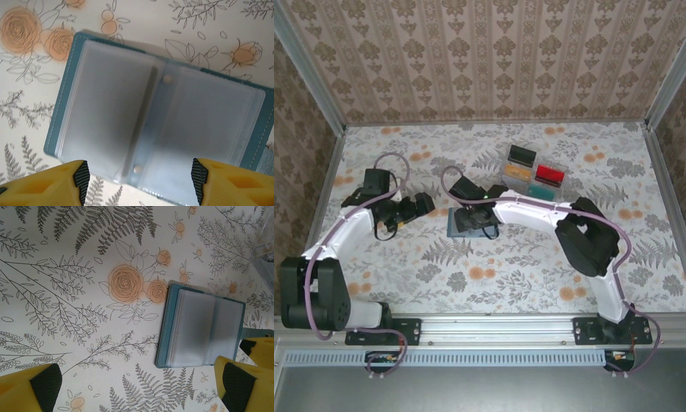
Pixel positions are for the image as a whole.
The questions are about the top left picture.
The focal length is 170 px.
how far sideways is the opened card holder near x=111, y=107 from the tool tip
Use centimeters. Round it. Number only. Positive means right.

-2

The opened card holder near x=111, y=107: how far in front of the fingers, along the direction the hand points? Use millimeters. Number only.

39

